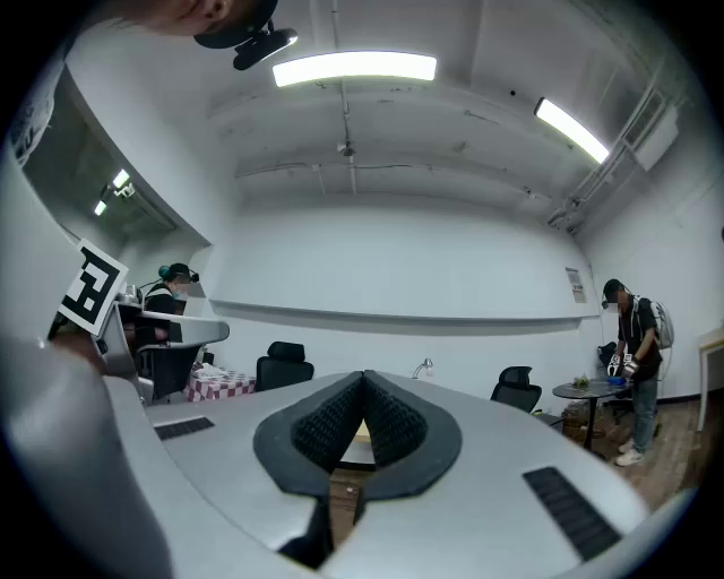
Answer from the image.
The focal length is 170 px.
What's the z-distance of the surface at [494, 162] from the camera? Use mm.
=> 1638 millimeters
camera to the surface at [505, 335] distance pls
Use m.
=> 1.580 meters
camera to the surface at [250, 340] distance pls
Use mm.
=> 1673 millimeters
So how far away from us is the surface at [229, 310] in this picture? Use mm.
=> 1818 millimeters
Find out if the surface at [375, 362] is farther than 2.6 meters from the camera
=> no
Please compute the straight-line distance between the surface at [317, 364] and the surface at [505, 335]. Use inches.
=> 81.8 inches
